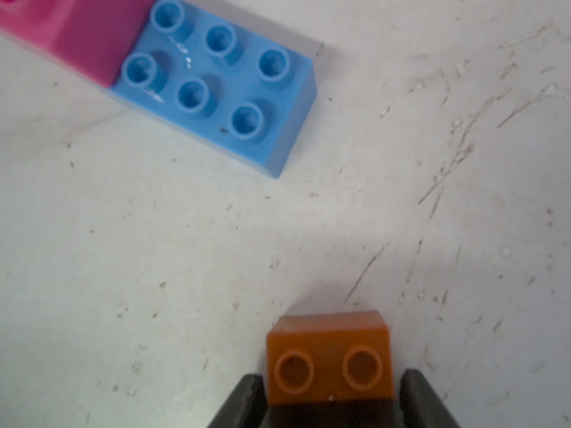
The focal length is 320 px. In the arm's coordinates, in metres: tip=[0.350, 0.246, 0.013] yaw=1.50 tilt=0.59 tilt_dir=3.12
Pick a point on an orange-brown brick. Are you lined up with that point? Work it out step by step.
Orange-brown brick: pixel (327, 354)
Where the gripper would land: (332, 391)
Gap right in the image ≈ -0.001 m
Gap up in the image ≈ 0.014 m
Image right, in the arm's axes = (cos(yaw), sin(yaw)) = (cos(1.50), sin(1.50)) = (0.071, 0.997)
Image up, in the arm's axes = (-sin(yaw), cos(yaw)) = (-0.997, 0.071)
Move = gap right × image right + gap up × image up = -0.001 × (0.071, 0.997) + 0.014 × (-0.997, 0.071) = (-0.014, 0.000) m
Target = tip + move = (0.350, 0.246) + (-0.014, 0.000) = (0.336, 0.246) m
Distance to move = √((-0.014)² + 0.000²) = 0.014 m
Lined up (within 0.02 m)? 0.014 < 0.02, so yes
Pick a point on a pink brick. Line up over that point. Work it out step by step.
Pink brick: pixel (72, 2)
Where the gripper would land: (332, 391)
Gap right in the image ≈ -0.056 m
Gap up in the image ≈ 0.088 m
Image right, in the arm's axes = (cos(yaw), sin(yaw)) = (cos(1.50), sin(1.50)) = (0.071, 0.997)
Image up, in the arm's axes = (-sin(yaw), cos(yaw)) = (-0.997, 0.071)
Move = gap right × image right + gap up × image up = -0.056 × (0.071, 0.997) + 0.088 × (-0.997, 0.071) = (-0.092, -0.050) m
Target = tip + move = (0.350, 0.246) + (-0.092, -0.050) = (0.258, 0.196) m
Distance to move = √((-0.092)² + (-0.050)²) = 0.105 m
Lined up before the move (within 0.02 m)? 0.105 ≥ 0.02, so no
